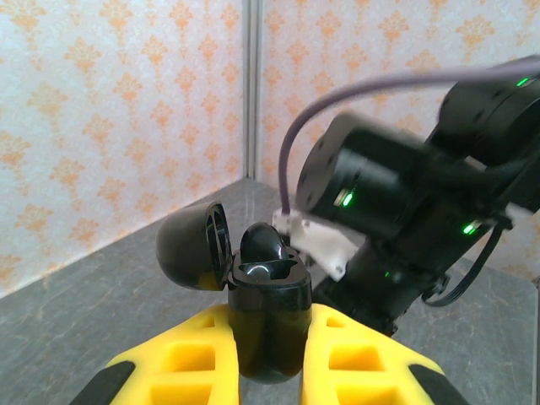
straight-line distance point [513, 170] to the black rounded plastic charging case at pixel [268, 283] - 167 millimetres
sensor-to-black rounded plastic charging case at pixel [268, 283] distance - 73 millimetres
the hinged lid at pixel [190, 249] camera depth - 72 millimetres
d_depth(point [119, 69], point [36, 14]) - 121 millimetres
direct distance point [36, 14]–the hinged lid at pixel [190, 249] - 592 millimetres
